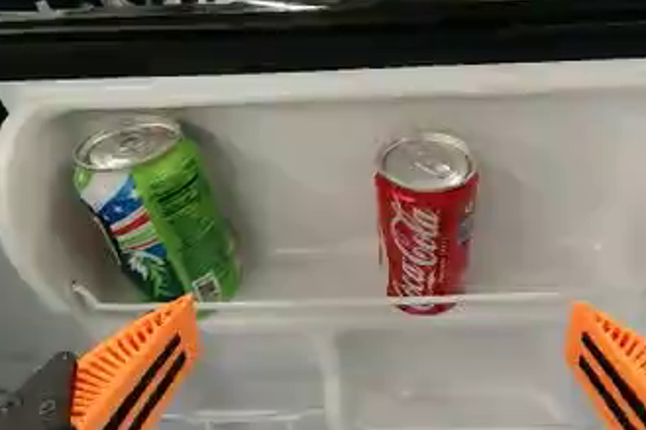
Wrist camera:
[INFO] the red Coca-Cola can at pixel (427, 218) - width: 5.1 cm
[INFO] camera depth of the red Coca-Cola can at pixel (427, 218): 24.4 cm
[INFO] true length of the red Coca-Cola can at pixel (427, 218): 9.6 cm
